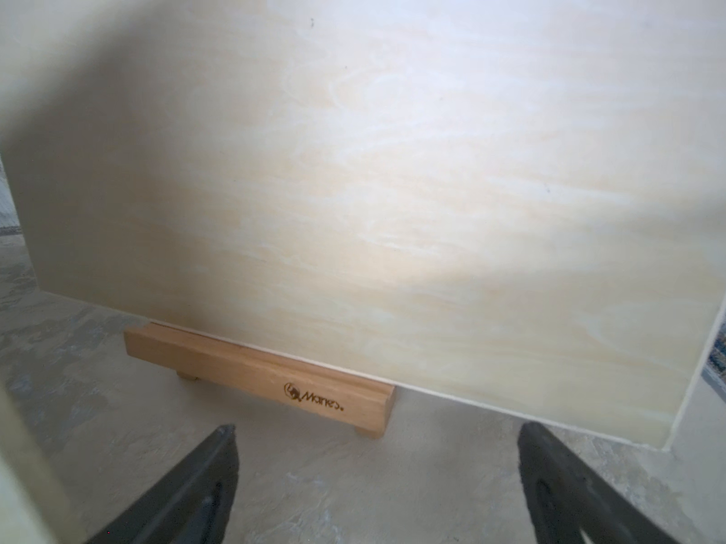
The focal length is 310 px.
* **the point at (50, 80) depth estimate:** 21 centimetres
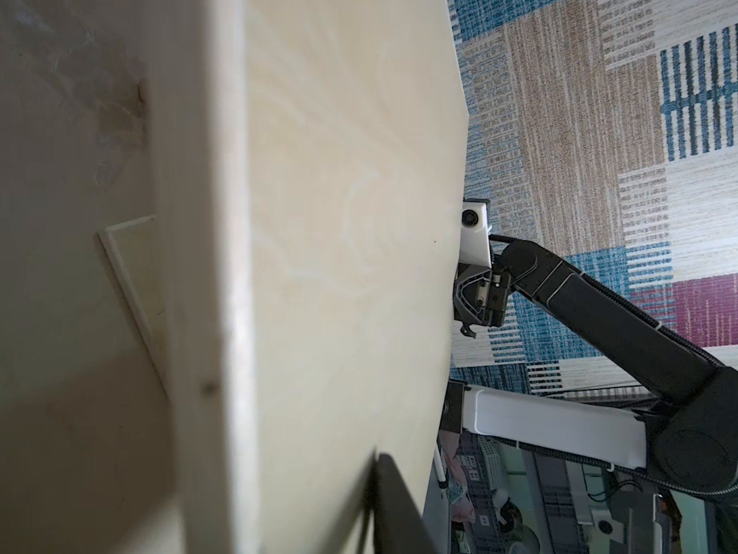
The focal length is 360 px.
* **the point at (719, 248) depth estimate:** 67 centimetres
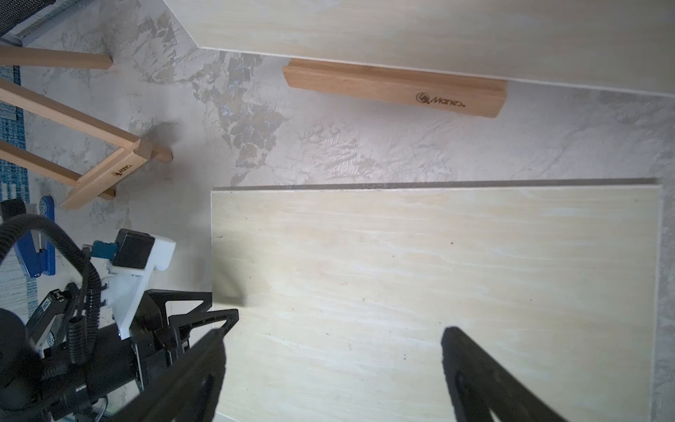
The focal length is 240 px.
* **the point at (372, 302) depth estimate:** 26 centimetres
